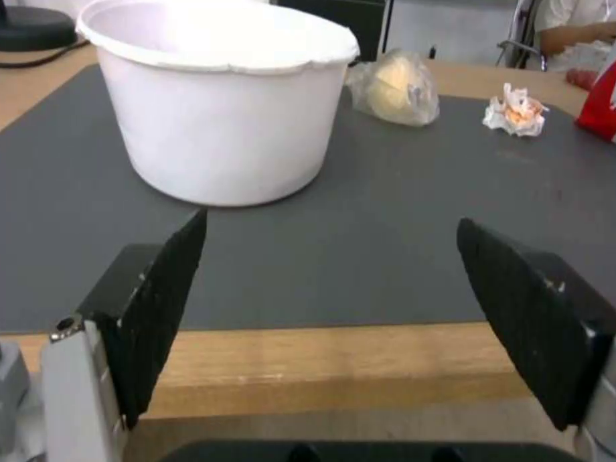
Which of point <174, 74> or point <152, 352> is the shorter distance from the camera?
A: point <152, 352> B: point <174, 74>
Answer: A
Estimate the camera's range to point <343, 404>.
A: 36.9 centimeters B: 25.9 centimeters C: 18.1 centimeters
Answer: C
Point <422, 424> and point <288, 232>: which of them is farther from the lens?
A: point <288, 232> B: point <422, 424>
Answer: B
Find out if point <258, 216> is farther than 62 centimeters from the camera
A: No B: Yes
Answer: A
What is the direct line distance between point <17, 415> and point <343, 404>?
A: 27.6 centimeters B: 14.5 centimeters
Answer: B
